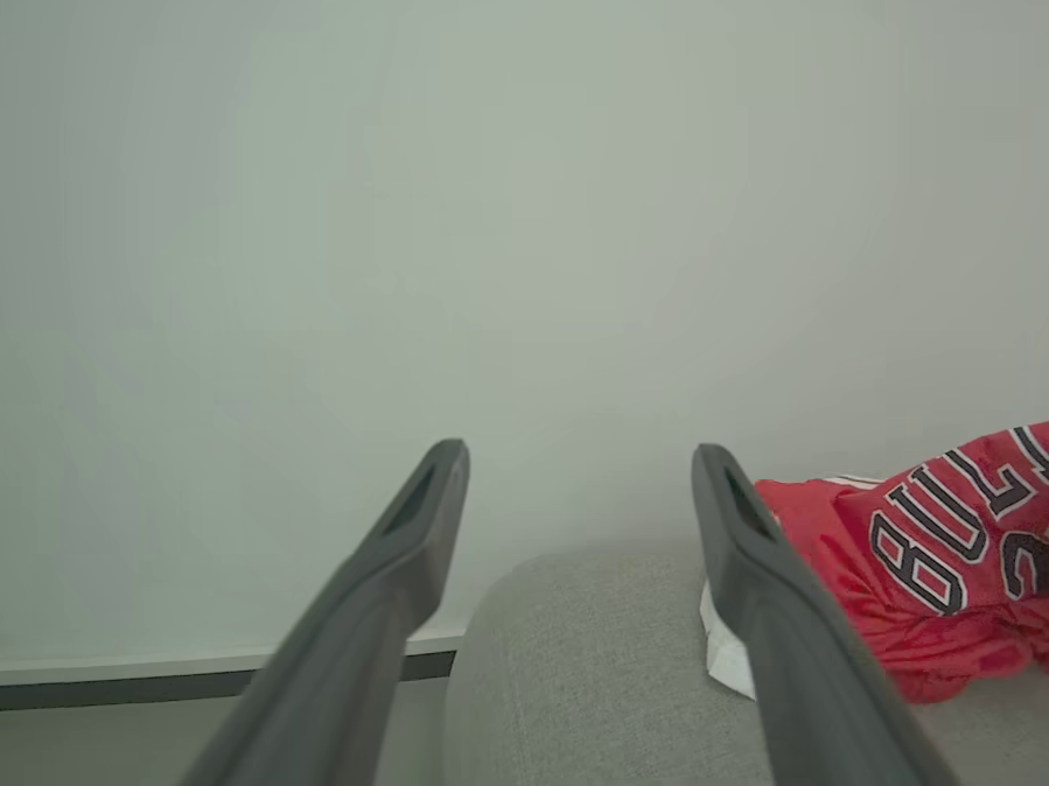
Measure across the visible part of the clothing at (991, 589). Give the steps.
Actual size ≈ 12.3 cm
Edges: (961, 445), (1009, 674)
Size in pixels = √((1009 − 961)² + (674 − 445)²) = 234 px
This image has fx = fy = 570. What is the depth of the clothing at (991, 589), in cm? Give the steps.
Distance from the camera = focal length × actual size / size in pixels = 570 × 12.3 / 234 = 30.0 cm
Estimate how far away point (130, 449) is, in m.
0.594
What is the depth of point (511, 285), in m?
0.620
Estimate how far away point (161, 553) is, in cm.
64.1
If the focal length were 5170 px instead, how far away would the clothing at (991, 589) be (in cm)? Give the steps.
Distance from the camera = focal length × actual size / size in pixels = 5170 × 12.3 / 234 = 271.8 cm
